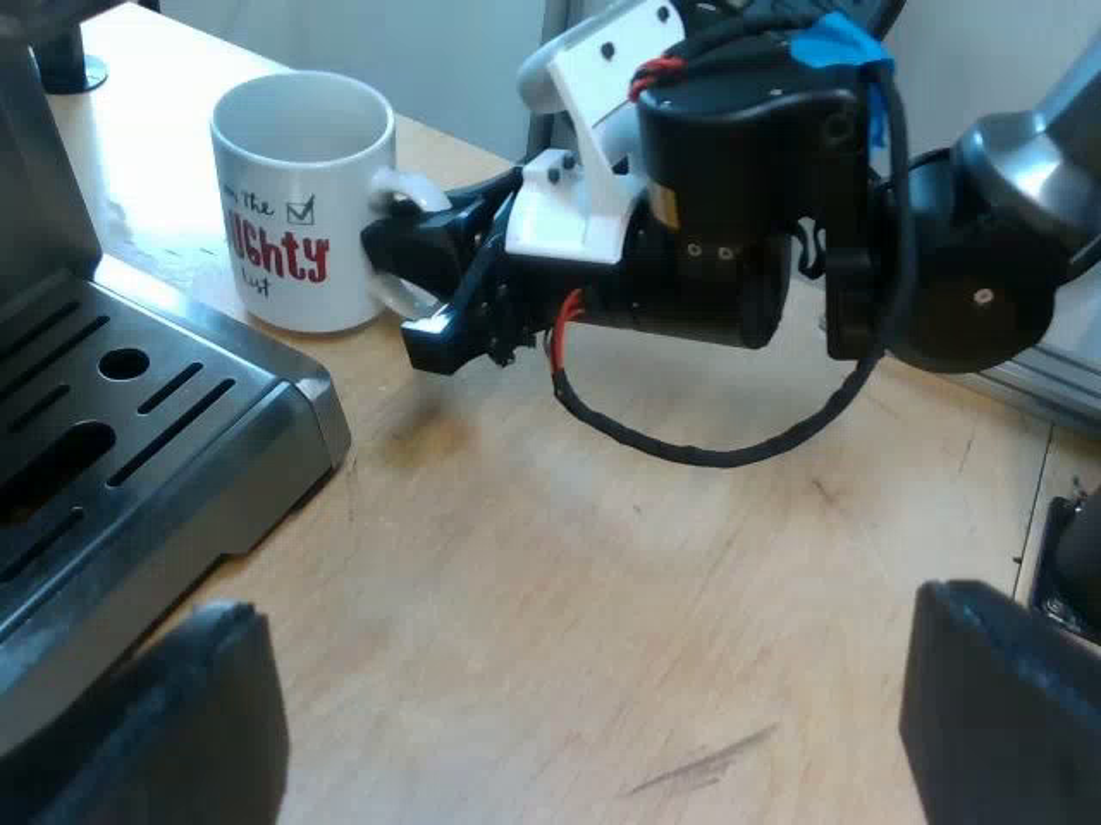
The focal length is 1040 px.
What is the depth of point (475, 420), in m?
0.499
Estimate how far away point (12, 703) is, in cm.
32.6
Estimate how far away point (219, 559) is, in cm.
42.4
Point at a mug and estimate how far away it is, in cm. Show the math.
Location: (303, 138)
Edges: (315, 73), (355, 326)
Size in the image = √((355 - 315)² + (326 - 73)²) = 256 px
Real size ≈ 11.9 cm
Distance = focal length · real size / size in the image = 1040 · 11.9 / 256 = 48.3 cm
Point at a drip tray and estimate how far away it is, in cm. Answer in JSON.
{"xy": [166, 430], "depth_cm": 39.1}
